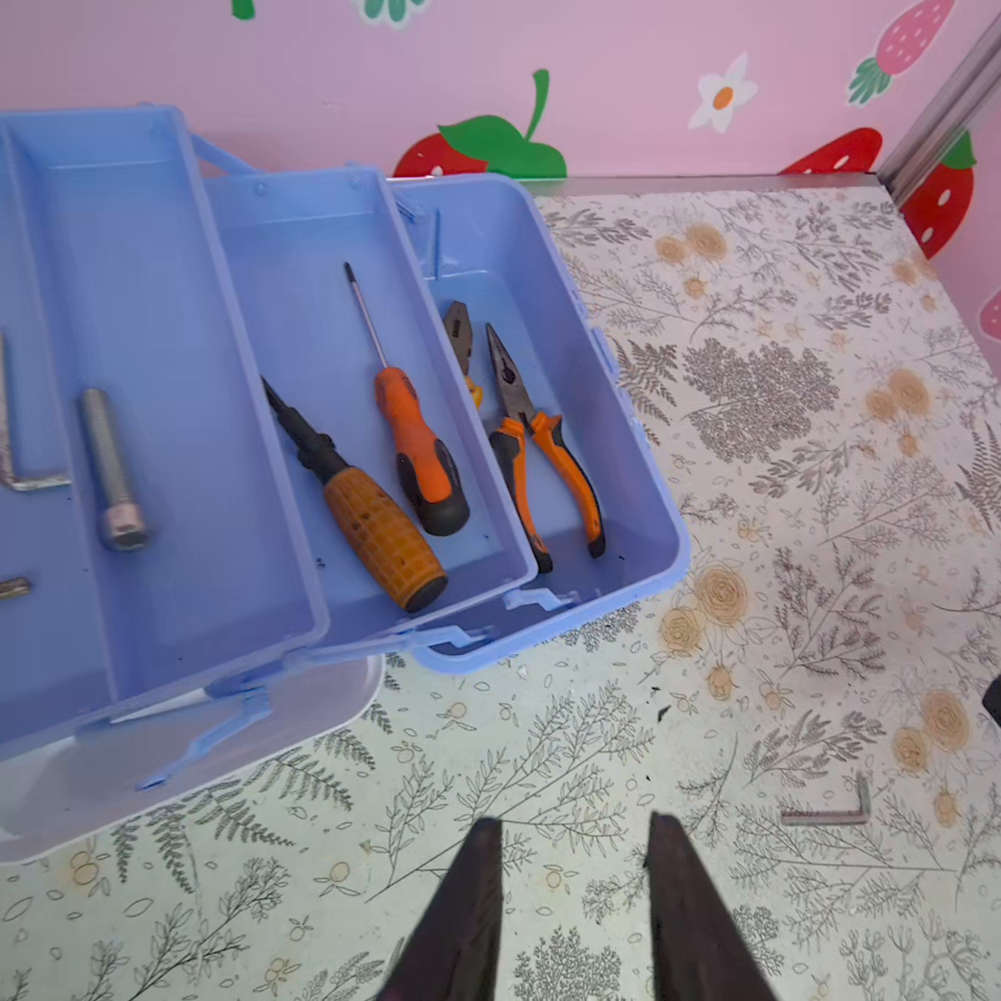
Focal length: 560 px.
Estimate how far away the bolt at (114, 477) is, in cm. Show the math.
True size ≈ 6.1 cm
Edge pixels: (98, 389), (129, 550)
Size in the image = √((129 − 98)² + (550 − 389)²) = 164 px
Distance from the camera = focal length × true size ÷ size in the image = 560 × 6.1 ÷ 164 = 20.8 cm
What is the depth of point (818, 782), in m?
0.355
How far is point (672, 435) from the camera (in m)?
0.418
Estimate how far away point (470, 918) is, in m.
0.070
